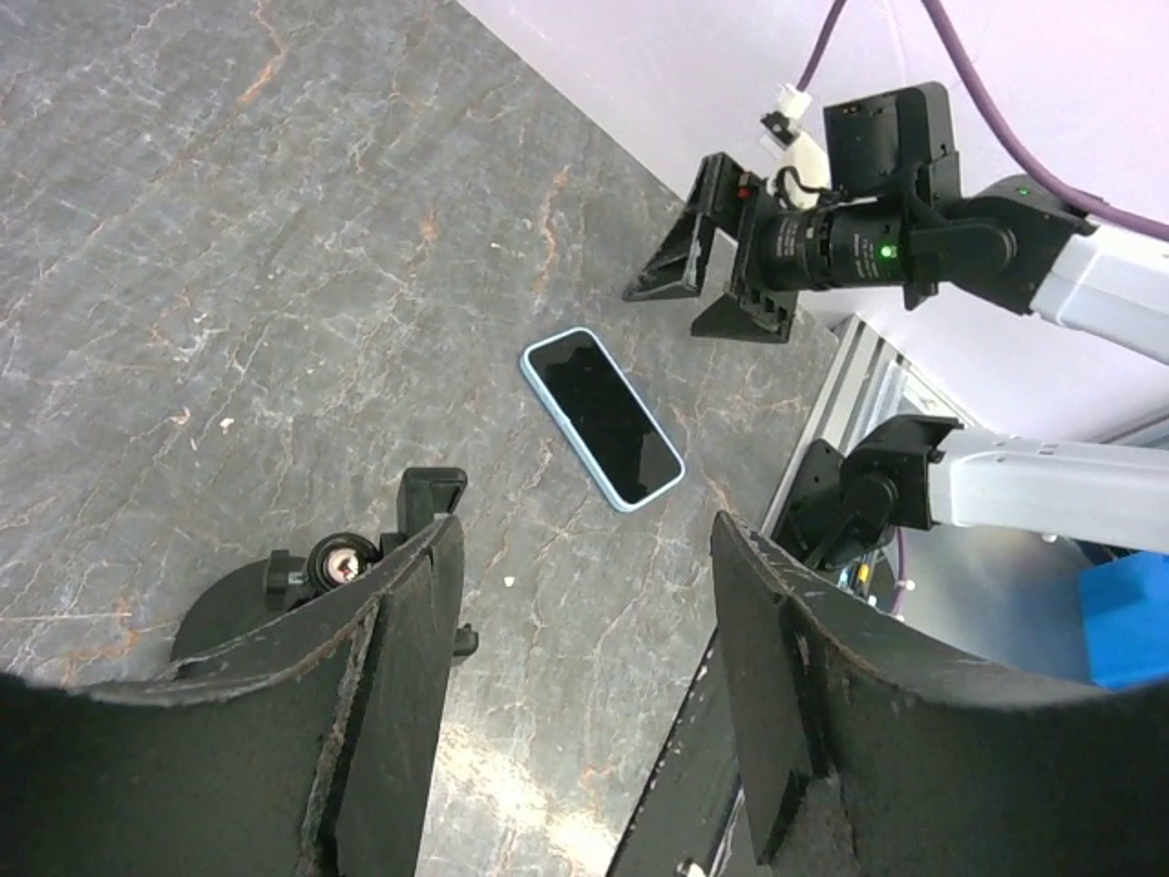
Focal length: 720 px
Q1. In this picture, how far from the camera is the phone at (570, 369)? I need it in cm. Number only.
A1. 57.1

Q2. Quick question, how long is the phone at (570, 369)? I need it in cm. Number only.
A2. 15.1

